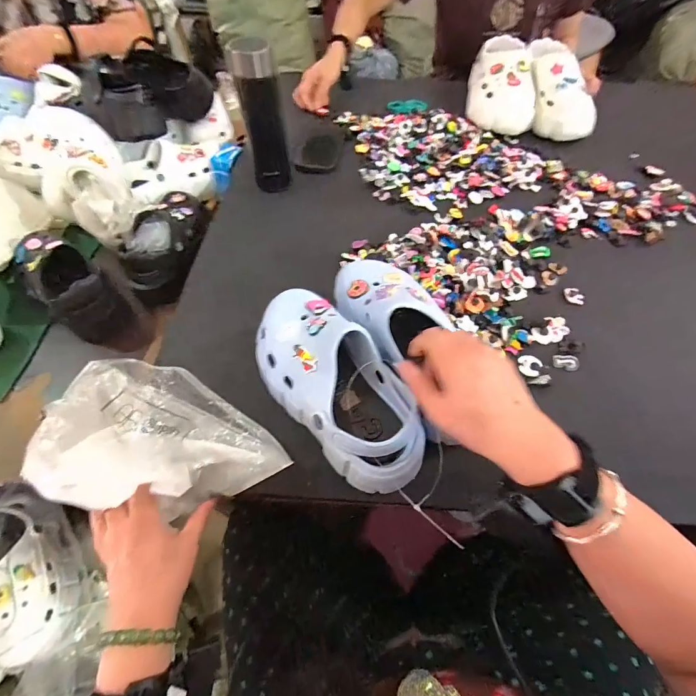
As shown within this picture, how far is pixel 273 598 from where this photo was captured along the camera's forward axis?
0.49 metres

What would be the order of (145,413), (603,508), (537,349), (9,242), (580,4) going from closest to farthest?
(603,508) < (145,413) < (537,349) < (9,242) < (580,4)

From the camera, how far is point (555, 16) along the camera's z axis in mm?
892

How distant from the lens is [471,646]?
0.44 metres

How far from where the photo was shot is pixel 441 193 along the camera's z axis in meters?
0.67

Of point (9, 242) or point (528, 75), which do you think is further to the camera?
point (528, 75)

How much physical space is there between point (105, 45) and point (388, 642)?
1.40 m

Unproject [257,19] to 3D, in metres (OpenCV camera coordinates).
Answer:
(-0.428, -1.555, 1.793)

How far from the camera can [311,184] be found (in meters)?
0.69

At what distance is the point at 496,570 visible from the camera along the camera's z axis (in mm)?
471

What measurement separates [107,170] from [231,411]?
52.0 cm

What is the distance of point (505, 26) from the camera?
0.90 metres

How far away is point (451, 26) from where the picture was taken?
0.98m

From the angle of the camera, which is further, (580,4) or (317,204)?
(580,4)

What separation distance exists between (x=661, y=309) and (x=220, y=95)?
3.540ft

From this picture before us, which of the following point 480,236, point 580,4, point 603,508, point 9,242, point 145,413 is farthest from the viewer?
point 580,4

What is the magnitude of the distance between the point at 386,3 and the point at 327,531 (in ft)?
3.66

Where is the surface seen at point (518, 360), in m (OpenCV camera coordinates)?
(0.221, 0.017, 0.479)

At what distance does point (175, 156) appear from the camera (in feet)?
2.49

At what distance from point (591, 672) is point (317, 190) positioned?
2.614 ft

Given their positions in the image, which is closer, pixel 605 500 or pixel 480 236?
pixel 605 500

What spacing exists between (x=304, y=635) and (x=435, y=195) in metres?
0.70

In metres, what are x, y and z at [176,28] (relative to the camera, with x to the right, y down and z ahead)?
(-0.915, -1.700, 2.024)
